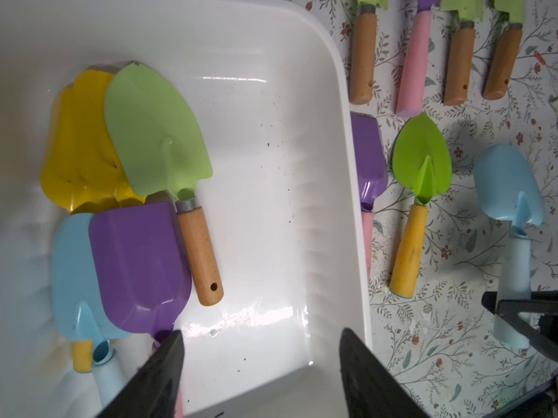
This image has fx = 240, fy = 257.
From the fingertips, the distance to the light blue shovel @ [505, 185] comes to 30.5 centimetres.
The sideways and vertical offset from the gripper's axis to the white storage box @ [270, 180] is 1.0 centimetres right and 0.6 centimetres up.
Ignoring sideways offset, the purple shovel @ [139, 268] is ahead of the fingertips along the approach axis by 7.0 centimetres.
